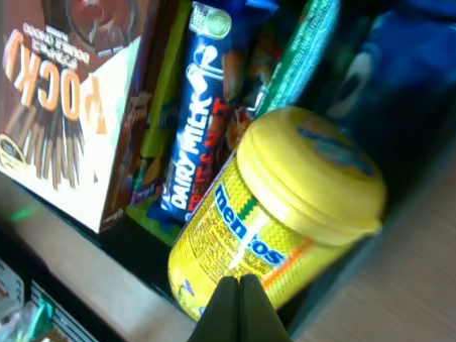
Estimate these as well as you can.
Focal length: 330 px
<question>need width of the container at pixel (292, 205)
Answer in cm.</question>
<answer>5.3 cm</answer>
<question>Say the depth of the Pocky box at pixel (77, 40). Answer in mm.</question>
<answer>133 mm</answer>
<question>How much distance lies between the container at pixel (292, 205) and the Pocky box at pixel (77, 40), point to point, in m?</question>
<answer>0.109 m</answer>
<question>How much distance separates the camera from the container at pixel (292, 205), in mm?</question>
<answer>102 mm</answer>
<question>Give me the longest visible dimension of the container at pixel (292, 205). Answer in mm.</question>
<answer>97 mm</answer>
